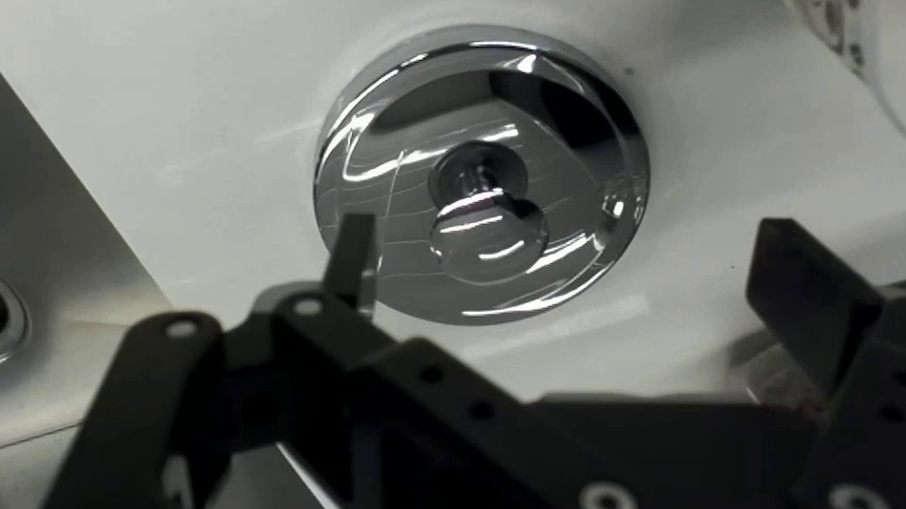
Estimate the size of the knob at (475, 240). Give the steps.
Actual span ≈ 4.3 cm
Endpoints: (447, 274), (514, 196)
Span in the image = sqrt((514 - 447)^2 + (274 - 196)^2) = 103 px
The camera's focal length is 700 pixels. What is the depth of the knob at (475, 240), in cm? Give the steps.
Distance from the camera = focal length * actual span / span in the image = 700 * 4.3 / 103 = 29.2 cm
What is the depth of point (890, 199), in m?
0.296
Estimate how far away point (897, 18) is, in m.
0.139
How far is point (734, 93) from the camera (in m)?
0.265
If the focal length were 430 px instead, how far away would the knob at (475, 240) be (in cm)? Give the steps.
Distance from the camera = focal length * actual span / span in the image = 430 * 4.3 / 103 = 18.0 cm
